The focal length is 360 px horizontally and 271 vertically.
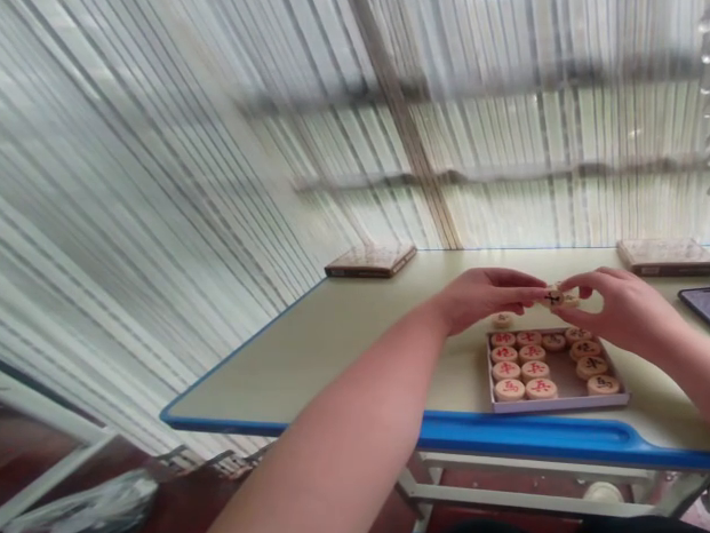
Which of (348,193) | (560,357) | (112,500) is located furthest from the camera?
(112,500)

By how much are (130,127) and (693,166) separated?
0.720 metres

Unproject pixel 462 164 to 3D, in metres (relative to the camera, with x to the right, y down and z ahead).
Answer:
(0.152, -0.194, 0.509)

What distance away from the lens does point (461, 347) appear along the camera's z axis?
372 mm

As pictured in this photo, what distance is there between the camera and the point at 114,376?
3.299 feet

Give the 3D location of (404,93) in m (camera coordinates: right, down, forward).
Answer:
(0.068, -0.295, 0.496)

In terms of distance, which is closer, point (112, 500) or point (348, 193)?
point (348, 193)

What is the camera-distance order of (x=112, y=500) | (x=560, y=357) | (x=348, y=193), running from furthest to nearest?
(x=112, y=500)
(x=348, y=193)
(x=560, y=357)

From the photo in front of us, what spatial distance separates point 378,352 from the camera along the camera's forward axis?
0.295 m

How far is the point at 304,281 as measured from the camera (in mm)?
715

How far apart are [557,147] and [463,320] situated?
1.133ft

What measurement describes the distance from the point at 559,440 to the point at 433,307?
180 millimetres

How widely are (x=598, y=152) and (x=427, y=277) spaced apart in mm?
386

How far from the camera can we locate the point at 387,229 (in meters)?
0.678

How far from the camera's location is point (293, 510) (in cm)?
21.2

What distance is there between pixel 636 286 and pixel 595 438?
0.167 m

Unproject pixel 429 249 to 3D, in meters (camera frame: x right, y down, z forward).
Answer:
(0.137, -0.044, 0.673)

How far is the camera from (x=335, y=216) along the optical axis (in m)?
0.701

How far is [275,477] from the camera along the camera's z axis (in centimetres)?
22.5

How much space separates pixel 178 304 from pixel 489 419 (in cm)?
66.1

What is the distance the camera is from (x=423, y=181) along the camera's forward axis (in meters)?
0.570
